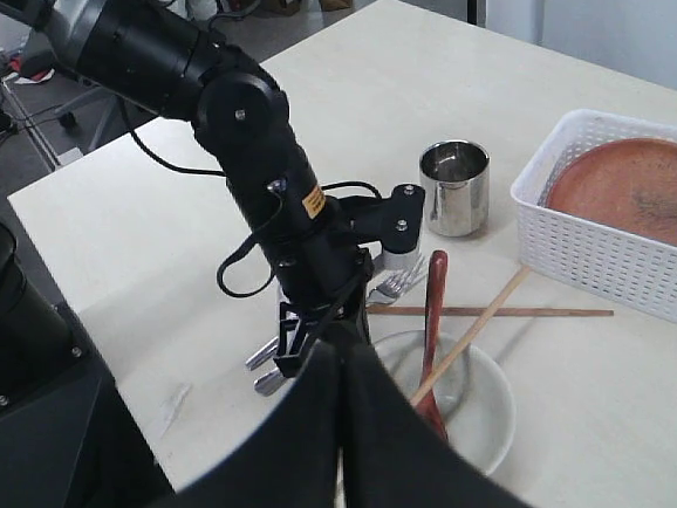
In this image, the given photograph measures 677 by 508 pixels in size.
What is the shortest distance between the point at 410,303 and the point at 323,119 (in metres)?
0.344

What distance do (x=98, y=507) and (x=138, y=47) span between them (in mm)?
431

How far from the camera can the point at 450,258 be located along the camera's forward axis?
1.907 ft

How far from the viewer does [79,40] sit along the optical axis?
1.032 feet

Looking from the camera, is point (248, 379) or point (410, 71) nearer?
point (248, 379)

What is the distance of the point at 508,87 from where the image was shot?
765 mm

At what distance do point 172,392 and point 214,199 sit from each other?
0.267 metres

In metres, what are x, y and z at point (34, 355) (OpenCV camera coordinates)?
(-0.263, 0.088, 0.501)

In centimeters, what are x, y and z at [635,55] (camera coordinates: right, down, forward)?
(58.1, -38.9, 114.6)

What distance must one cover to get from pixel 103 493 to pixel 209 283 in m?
0.220

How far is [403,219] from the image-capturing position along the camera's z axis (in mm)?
390

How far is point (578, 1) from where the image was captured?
3.917 feet

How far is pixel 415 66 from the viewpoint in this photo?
0.843 m

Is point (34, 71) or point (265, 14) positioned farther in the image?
point (265, 14)

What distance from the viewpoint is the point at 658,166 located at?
0.533 metres

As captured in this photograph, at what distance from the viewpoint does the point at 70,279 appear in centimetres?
66.0

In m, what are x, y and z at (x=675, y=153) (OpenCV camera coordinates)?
(0.301, -0.090, 0.527)

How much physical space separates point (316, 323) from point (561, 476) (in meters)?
0.208

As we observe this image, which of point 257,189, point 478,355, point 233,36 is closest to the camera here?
point 257,189

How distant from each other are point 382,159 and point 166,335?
327 mm

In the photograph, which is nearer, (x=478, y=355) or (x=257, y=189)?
(x=257, y=189)

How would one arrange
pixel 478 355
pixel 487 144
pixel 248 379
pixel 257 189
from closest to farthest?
pixel 257 189, pixel 478 355, pixel 248 379, pixel 487 144

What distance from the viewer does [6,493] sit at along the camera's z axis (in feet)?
1.606
